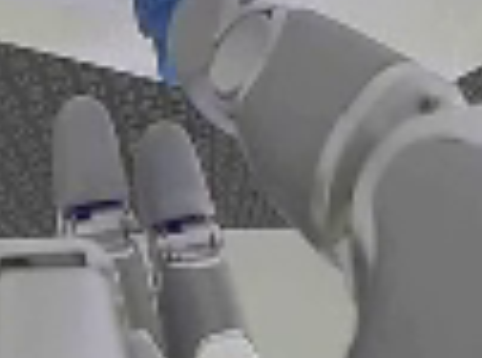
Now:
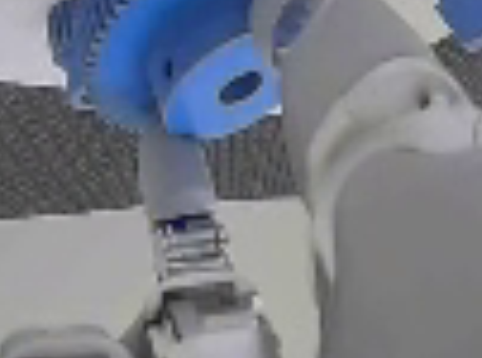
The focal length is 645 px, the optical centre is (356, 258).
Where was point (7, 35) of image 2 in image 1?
out of view
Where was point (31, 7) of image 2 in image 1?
out of view
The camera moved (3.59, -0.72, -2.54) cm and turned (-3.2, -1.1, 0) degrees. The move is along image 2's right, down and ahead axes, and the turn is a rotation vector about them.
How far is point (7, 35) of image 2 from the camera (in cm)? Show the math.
Same point in image 1: out of view, so can't triangulate
Depth by eye ≈ 16.2 cm
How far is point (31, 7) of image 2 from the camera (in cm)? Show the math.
Same point in image 1: out of view, so can't triangulate
Depth by eye ≈ 15.3 cm
